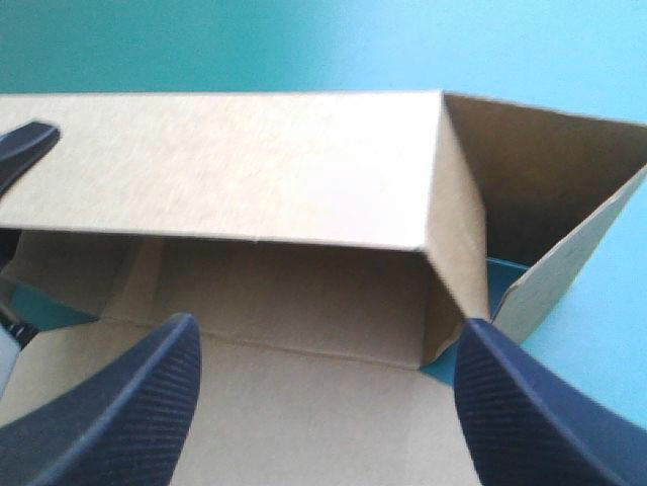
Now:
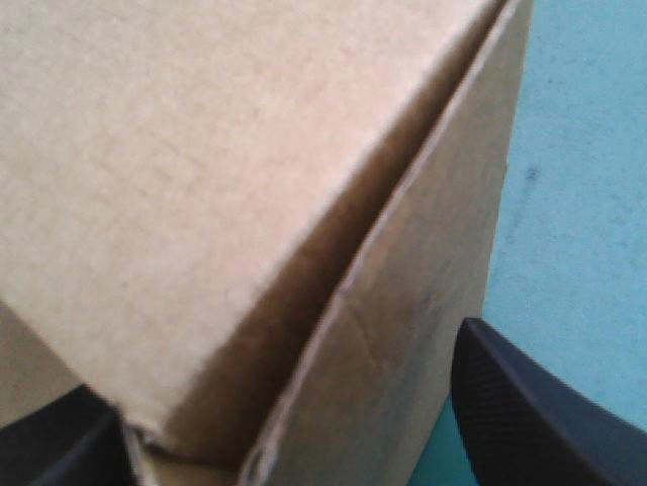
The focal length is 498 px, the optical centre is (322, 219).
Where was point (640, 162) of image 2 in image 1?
hidden
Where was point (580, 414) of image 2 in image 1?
on the gripper
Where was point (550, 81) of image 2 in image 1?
hidden
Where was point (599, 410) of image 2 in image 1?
on the gripper
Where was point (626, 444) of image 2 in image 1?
on the gripper
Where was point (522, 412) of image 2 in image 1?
on the gripper
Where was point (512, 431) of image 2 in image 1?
on the gripper
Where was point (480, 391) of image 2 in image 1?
on the gripper
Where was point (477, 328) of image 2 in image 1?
on the gripper
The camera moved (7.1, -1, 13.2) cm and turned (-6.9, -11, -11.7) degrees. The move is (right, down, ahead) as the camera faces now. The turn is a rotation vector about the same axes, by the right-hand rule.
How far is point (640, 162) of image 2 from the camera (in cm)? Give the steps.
Same point in image 1: hidden, so can't triangulate
Depth by eye ≈ 24.9 cm
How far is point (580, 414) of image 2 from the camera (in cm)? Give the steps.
Same point in image 1: it moves with the camera, so can't triangulate
Depth by eye ≈ 7.9 cm
